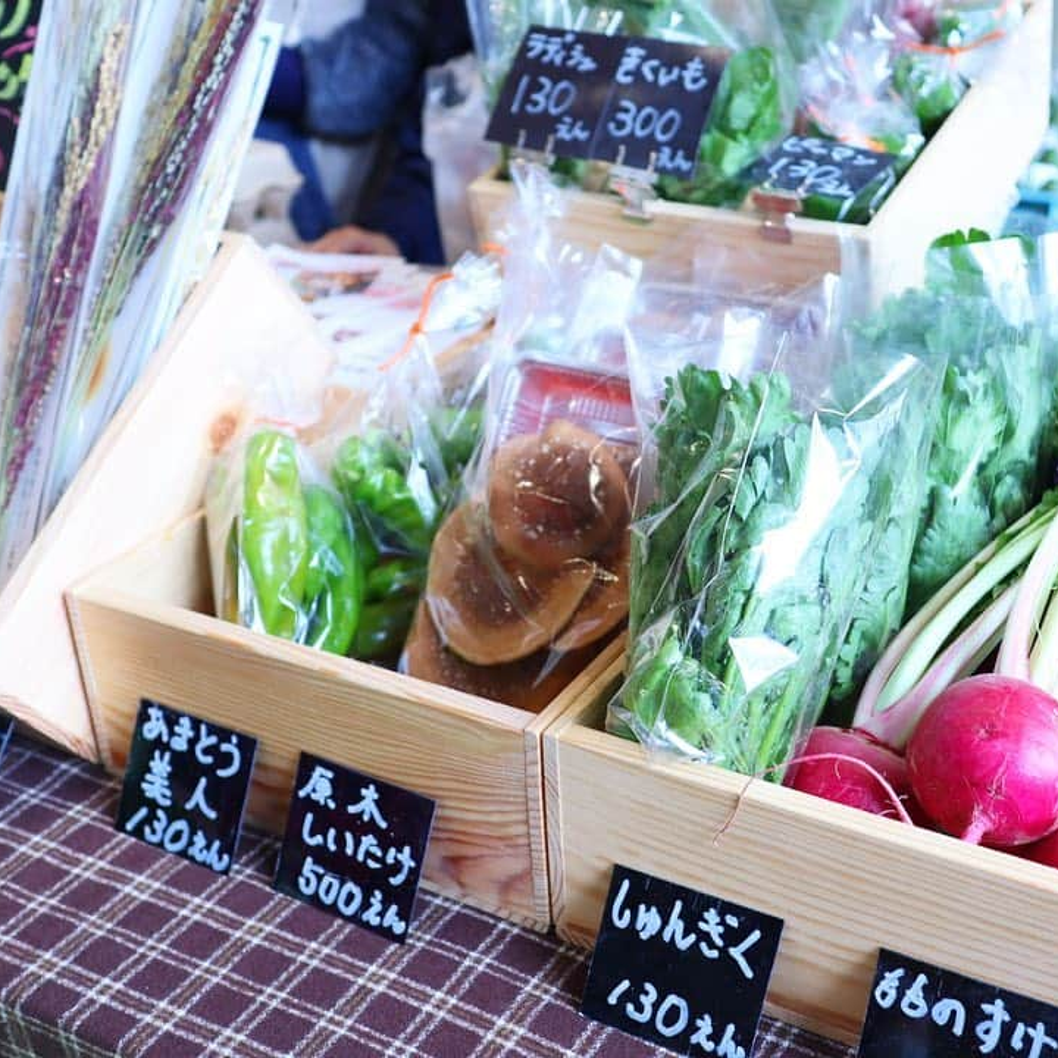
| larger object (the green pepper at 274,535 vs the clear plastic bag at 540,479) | The clear plastic bag |
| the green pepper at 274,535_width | 32 mm |
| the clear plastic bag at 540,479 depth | 989 mm |
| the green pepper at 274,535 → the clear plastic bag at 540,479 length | 134 mm |
